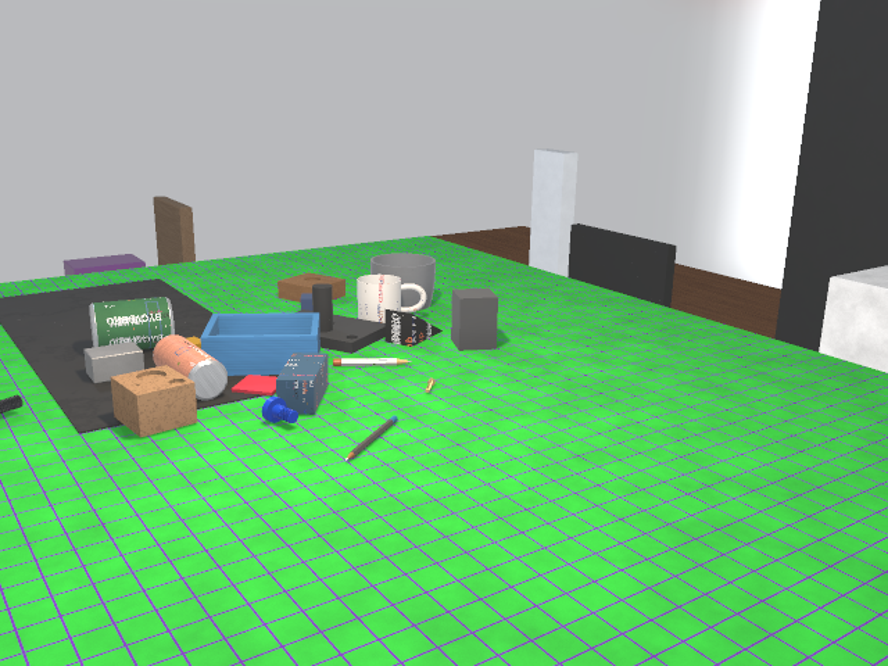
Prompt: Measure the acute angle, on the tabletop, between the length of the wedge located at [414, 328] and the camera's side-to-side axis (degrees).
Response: around 61°

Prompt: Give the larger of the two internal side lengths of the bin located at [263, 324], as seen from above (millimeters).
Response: around 137mm

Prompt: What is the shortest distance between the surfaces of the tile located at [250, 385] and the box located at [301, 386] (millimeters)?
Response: around 13mm

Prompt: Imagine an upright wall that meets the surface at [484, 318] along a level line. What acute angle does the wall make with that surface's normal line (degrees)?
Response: around 90°

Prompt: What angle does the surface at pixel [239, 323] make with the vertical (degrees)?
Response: around 0°

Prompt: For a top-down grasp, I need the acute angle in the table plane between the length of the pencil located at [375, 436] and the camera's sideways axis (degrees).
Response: around 68°

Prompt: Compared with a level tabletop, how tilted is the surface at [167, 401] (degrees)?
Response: around 90°

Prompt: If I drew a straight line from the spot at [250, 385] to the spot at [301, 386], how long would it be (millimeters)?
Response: around 124mm

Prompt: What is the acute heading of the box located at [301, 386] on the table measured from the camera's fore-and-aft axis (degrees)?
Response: around 2°

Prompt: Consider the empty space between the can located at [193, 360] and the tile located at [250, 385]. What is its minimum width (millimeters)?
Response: around 15mm

